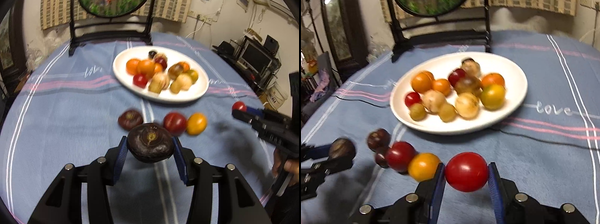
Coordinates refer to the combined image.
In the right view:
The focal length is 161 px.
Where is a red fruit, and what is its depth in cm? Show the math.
Position in the image: (466, 171)
Edge pixels: (445, 172), (488, 172)
Span in the image = 488 − 445 = 43 px
Real span ≈ 3.1 cm
Depth = focal length × real span ÷ span in the image = 161 × 3.1 ÷ 43 = 11.6 cm
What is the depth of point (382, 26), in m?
1.147
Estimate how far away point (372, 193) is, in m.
0.182
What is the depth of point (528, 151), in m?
0.200
